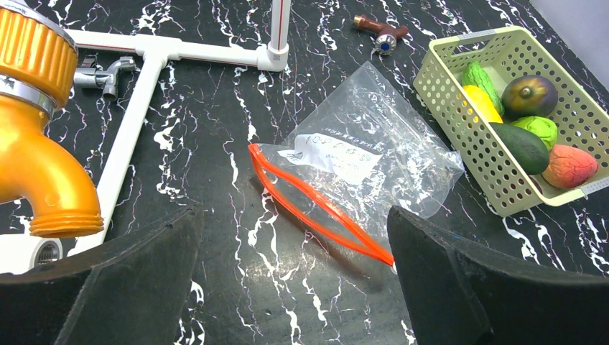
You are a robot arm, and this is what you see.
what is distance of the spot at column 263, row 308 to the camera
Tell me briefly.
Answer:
The spot at column 263, row 308 is at a depth of 14.1 inches.
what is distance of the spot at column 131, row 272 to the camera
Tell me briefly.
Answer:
The spot at column 131, row 272 is at a depth of 3.4 inches.
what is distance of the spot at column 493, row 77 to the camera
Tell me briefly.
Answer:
The spot at column 493, row 77 is at a depth of 23.0 inches.
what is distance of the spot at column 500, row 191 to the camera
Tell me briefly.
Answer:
The spot at column 500, row 191 is at a depth of 17.0 inches.
